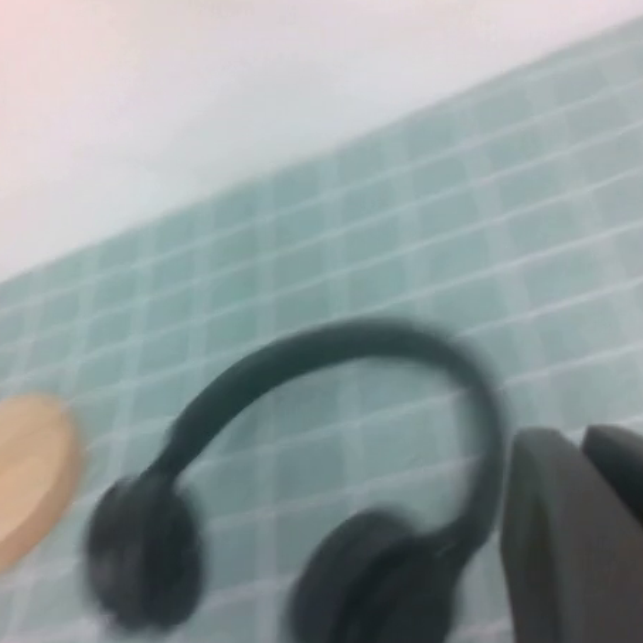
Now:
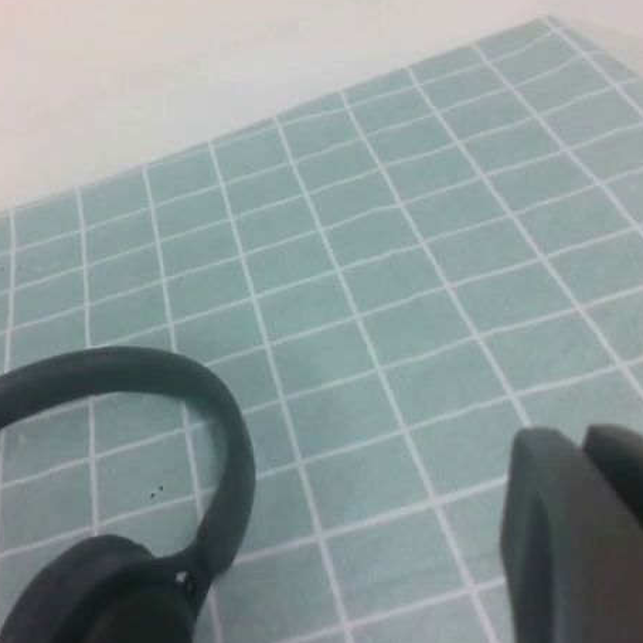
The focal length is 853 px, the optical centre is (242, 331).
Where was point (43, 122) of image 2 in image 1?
[284, 95]
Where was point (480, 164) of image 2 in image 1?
out of view
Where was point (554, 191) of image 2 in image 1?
out of view
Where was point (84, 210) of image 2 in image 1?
[322, 177]
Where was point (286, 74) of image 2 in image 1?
[528, 27]
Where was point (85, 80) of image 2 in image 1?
[325, 51]
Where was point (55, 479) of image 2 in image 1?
[319, 440]
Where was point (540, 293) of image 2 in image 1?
out of view
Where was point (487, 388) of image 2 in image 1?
out of view
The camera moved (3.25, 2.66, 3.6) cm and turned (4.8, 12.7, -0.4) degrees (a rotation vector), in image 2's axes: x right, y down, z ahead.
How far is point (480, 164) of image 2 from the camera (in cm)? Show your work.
Match in image 1: out of view, so can't triangulate
Estimated depth ≈ 55.8 cm
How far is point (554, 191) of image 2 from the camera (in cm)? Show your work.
Match in image 1: out of view, so can't triangulate
Estimated depth ≈ 51.7 cm
